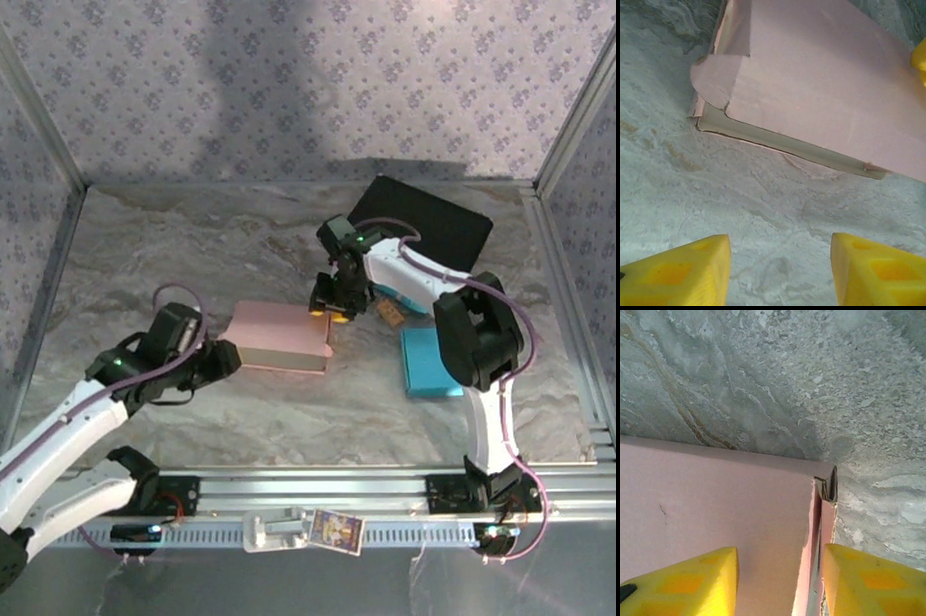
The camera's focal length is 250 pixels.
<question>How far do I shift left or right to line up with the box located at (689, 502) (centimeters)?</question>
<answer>3.8 left</answer>
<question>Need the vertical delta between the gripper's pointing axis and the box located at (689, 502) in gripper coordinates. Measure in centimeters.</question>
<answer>1.3 up</answer>
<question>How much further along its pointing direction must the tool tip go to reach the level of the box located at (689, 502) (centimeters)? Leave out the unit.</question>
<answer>1.8</answer>
